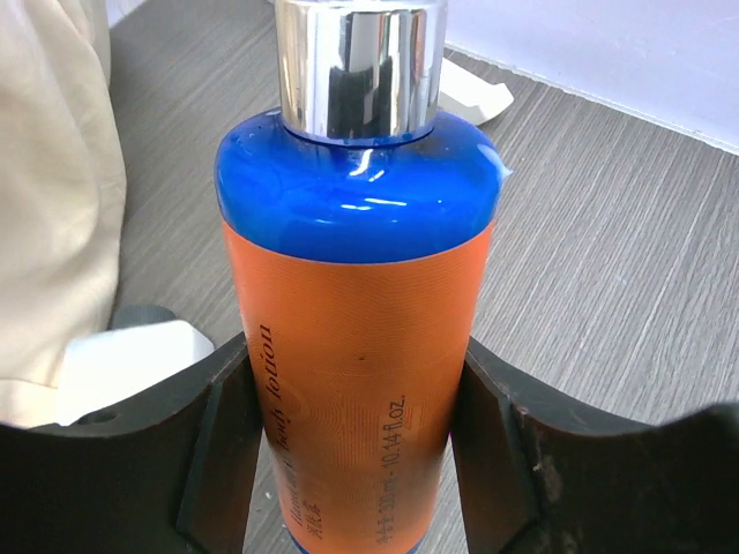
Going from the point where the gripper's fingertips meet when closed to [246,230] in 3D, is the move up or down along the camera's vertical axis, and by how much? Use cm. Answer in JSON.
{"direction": "up", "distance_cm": 2.7}

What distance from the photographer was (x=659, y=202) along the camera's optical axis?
0.320 meters

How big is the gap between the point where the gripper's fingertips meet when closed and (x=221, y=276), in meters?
0.198

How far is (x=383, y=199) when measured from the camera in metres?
0.071

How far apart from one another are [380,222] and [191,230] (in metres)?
0.300

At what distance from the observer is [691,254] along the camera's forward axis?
0.986 ft

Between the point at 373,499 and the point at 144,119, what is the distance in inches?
15.44

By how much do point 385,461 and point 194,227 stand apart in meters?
0.279

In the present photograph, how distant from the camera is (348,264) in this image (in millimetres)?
74

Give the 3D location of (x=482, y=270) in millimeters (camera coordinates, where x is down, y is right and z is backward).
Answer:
(-2, 24, -91)

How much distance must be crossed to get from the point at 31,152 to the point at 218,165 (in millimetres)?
193

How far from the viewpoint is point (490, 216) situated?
82 millimetres

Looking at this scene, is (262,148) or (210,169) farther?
(210,169)

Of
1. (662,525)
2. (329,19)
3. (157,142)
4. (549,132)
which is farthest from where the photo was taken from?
(157,142)

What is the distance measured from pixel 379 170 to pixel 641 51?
411mm

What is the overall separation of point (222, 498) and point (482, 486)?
0.057 metres

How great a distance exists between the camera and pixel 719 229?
30.7 cm

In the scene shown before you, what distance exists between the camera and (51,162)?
0.227 m

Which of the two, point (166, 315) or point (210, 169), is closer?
point (166, 315)

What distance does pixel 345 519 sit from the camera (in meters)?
0.122

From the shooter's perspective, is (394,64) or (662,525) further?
(394,64)

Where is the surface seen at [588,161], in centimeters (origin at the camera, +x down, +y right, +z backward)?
(-9.2, 17.0, -34.1)

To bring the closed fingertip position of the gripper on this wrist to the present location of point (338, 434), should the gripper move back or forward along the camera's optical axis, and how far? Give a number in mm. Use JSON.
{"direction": "back", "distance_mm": 48}

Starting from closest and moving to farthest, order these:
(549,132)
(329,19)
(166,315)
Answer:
(329,19), (166,315), (549,132)

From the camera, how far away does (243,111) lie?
1.277ft

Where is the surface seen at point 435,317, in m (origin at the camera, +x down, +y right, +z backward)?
(0.007, 0.014, -0.086)

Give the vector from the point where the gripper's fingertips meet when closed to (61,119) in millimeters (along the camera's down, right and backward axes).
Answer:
(-97, -144, -68)
